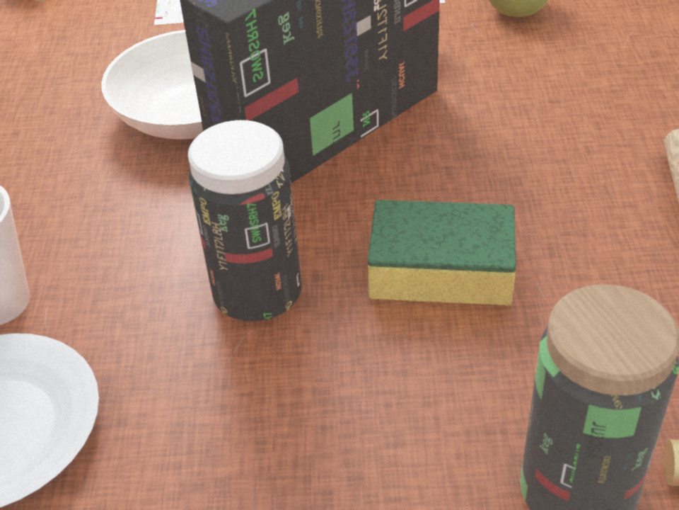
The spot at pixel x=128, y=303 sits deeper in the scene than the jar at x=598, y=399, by 9 in.
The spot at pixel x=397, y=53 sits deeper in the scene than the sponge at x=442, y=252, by 5 in.
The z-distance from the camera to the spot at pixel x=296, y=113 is 30 in.
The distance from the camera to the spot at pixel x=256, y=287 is 26 in.
